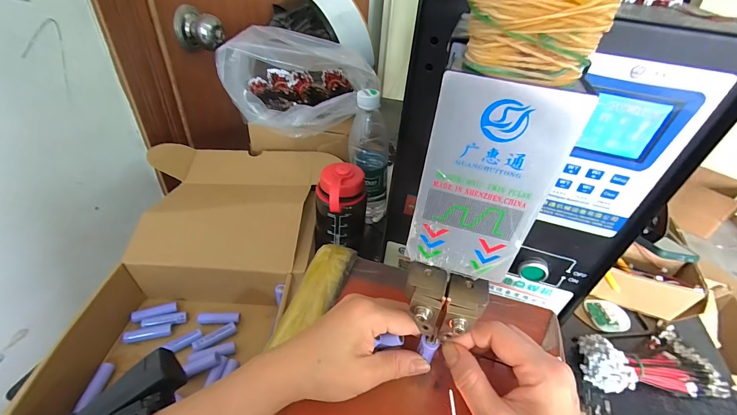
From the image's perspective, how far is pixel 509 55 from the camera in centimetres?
14.9

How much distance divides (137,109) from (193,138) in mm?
130

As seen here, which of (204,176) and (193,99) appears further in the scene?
(193,99)

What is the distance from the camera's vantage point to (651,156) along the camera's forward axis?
0.262 m

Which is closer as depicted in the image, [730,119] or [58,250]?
[730,119]

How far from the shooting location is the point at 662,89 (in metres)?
0.234

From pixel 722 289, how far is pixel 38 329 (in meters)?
1.687

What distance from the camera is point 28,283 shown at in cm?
47.5

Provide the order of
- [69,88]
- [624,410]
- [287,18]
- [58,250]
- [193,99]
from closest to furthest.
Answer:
[624,410] < [69,88] < [58,250] < [193,99] < [287,18]

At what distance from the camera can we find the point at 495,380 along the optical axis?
25.1cm

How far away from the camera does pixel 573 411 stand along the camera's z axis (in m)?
0.196

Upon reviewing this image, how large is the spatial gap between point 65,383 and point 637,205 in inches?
22.41

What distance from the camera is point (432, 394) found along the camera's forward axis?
0.265 meters

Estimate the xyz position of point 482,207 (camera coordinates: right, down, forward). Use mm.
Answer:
(66, 0, 192)

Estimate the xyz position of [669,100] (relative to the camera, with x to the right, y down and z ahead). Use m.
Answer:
(0.216, -0.077, 0.237)

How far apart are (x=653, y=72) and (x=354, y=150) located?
359 mm

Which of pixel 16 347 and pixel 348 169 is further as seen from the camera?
pixel 16 347

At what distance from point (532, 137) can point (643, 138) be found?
16.7 centimetres

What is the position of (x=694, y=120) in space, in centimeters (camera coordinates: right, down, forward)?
(23.6, -6.3, 23.9)

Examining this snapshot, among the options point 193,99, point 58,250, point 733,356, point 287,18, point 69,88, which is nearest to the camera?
point 69,88

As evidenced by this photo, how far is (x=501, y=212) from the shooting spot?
0.190 metres

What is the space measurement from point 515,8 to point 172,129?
2.069 feet

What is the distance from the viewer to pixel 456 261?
222 millimetres
